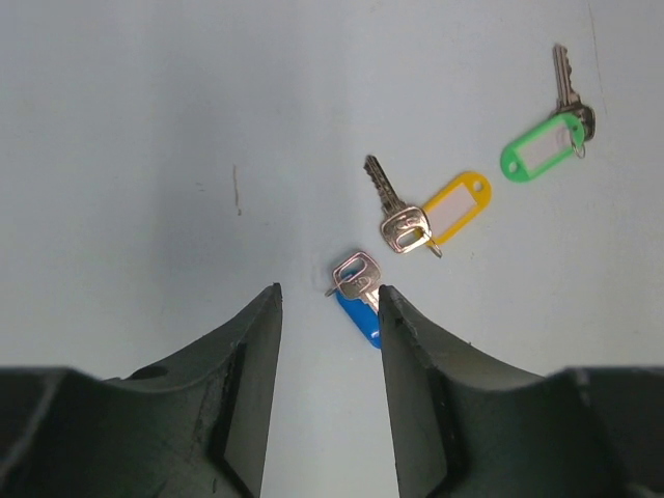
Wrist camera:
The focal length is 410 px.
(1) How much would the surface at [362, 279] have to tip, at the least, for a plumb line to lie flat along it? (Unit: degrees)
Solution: 86°.
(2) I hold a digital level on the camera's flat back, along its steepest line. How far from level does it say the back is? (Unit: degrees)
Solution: 7°.
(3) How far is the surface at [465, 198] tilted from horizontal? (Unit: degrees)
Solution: 1°.
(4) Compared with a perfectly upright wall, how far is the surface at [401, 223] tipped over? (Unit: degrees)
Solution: 87°.
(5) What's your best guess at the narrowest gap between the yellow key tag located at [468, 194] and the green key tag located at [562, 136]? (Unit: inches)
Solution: 0.4 inches.
